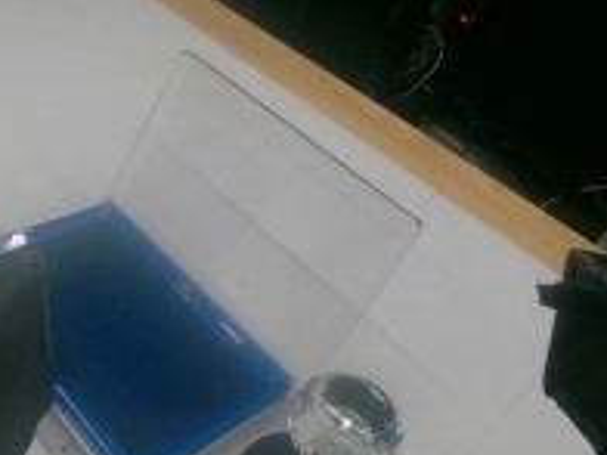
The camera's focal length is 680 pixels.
The 3D distance between point column 249, row 416 and point column 568, row 69 comes to 66.2 in.
Point column 134, row 372 and point column 94, row 246 are 2.9 in apart.
Point column 357, row 400 lies at a distance from point column 35, row 60 of about 13.8 in.
Of the pair point column 357, row 400 and point column 249, row 416, the one farther out is point column 249, row 416.
Point column 35, row 60 has a depth from the camera of 17.4 in.
The photo places point column 94, row 246 at a depth of 11.9 in.
From the viewpoint of this photo, point column 249, row 66 is 20.8 in away.
